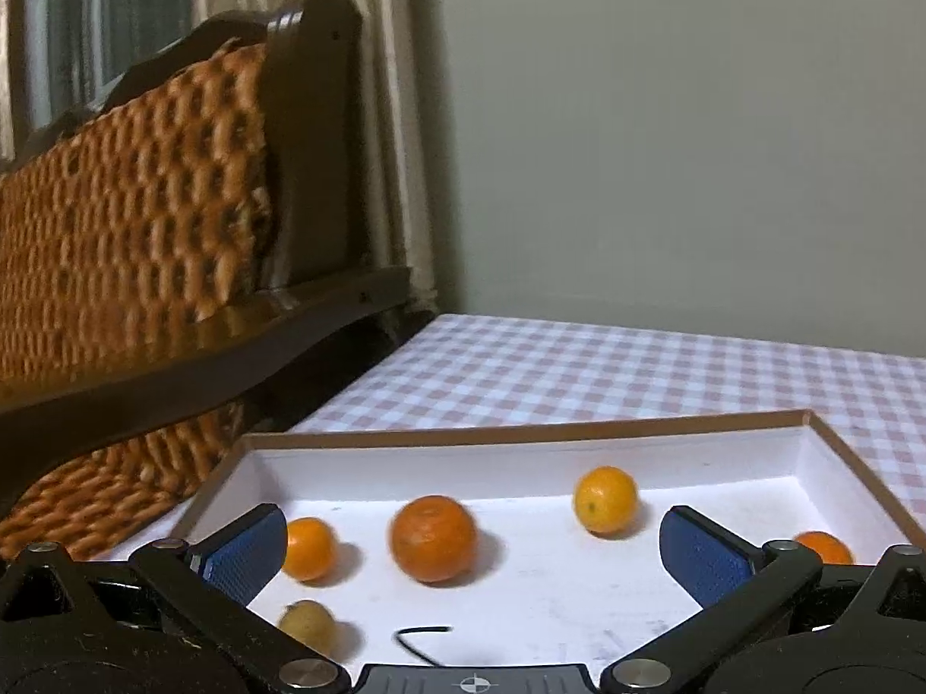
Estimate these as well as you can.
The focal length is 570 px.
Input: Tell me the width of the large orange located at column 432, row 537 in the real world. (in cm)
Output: 4.1 cm
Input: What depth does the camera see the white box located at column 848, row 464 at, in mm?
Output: 242 mm
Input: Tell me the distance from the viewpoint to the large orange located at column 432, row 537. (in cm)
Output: 24.2 cm
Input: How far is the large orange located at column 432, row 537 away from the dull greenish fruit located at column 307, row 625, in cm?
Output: 6.7 cm
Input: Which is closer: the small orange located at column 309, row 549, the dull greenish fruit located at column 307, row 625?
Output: the dull greenish fruit
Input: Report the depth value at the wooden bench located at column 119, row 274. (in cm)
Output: 63.5 cm
